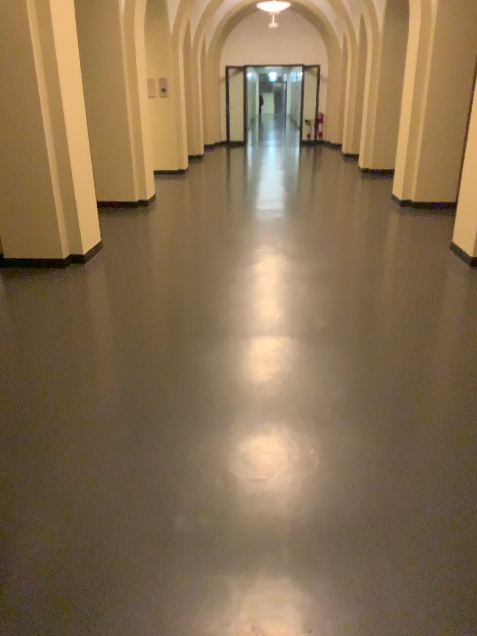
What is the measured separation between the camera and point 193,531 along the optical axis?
1.84m

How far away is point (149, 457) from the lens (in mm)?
2219

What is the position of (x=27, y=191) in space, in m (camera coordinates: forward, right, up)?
(4.49, -1.80, 1.03)

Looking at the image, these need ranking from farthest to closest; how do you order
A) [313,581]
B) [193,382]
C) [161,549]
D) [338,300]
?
[338,300], [193,382], [161,549], [313,581]

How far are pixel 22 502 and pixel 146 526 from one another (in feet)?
1.64

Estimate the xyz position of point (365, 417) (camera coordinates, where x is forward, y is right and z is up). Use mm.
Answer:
(2479, 604, -503)

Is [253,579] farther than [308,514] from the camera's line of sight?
No

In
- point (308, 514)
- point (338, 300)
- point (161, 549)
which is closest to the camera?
point (161, 549)

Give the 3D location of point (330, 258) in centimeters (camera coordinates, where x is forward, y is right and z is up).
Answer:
(483, 86, 49)

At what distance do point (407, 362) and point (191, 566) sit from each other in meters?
1.77

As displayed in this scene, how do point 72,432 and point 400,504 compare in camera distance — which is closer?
point 400,504

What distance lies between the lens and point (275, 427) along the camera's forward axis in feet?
7.93

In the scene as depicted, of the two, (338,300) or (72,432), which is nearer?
(72,432)

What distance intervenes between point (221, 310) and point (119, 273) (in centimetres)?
125

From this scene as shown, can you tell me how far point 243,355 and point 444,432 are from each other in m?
1.19

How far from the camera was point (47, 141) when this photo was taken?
4.37 meters

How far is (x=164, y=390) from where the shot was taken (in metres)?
2.73

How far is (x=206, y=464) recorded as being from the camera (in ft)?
7.14

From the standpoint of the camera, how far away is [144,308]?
149 inches

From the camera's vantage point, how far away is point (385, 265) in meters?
4.61

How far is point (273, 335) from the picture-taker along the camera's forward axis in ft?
11.0

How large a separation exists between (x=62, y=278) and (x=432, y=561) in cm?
364

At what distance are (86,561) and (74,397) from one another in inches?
42.1
